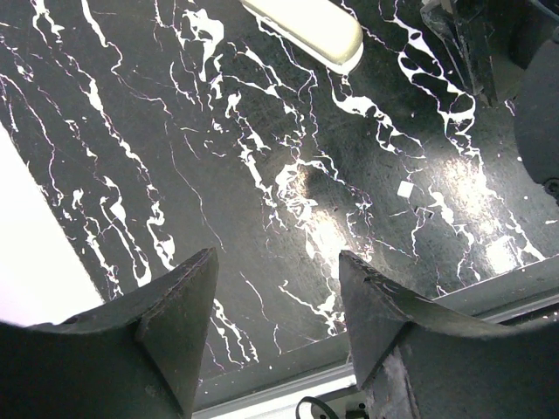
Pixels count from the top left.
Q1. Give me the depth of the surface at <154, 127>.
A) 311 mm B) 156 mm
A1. A) 311 mm

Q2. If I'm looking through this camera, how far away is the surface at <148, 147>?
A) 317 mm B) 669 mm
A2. A) 317 mm

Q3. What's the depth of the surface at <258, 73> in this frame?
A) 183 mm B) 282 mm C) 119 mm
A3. B) 282 mm

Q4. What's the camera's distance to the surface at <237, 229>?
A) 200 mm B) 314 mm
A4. B) 314 mm

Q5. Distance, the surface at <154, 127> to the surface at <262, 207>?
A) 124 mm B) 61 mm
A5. A) 124 mm

